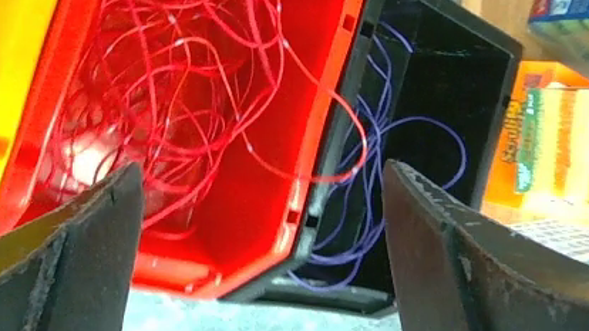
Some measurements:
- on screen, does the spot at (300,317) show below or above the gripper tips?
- The spot at (300,317) appears below the gripper tips in the photo.
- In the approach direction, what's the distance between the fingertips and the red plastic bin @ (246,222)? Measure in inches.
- 1.7 in in the pointing direction.
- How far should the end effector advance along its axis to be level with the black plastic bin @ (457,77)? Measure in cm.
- About 14.6 cm along the axis.
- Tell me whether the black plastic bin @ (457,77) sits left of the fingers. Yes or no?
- no
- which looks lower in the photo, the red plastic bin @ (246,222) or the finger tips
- The red plastic bin @ (246,222) is lower in the photo.
